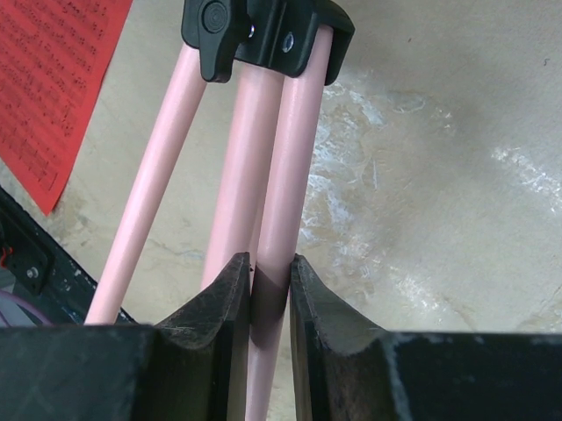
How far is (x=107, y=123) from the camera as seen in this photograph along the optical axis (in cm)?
36.9

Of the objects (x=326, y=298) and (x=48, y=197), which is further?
(x=48, y=197)

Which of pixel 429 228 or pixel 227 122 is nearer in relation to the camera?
pixel 429 228

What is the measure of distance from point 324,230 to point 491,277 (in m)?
0.116

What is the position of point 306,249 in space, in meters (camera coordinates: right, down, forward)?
(0.020, 0.031, 0.302)

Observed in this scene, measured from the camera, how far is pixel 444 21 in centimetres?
23.1

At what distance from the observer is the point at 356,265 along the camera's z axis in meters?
0.287

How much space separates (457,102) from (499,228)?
8.3 cm

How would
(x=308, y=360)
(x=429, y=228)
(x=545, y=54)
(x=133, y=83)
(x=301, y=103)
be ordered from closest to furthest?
(x=308, y=360), (x=301, y=103), (x=545, y=54), (x=429, y=228), (x=133, y=83)

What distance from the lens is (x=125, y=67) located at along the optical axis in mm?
345

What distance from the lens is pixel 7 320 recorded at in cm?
51.8

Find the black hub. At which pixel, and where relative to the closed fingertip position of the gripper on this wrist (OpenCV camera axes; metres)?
(267, 35), offset (0.001, -0.086, -0.022)

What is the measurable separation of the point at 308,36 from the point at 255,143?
0.040 meters

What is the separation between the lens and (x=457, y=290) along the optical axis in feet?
0.847

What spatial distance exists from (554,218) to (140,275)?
0.354 metres

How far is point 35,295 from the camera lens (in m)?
0.463

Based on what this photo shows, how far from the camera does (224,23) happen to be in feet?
0.388

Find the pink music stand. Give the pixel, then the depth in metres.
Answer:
[245, 175], 0.141 metres

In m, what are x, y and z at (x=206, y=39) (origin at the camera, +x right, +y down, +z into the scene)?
(-0.024, -0.055, 0.122)
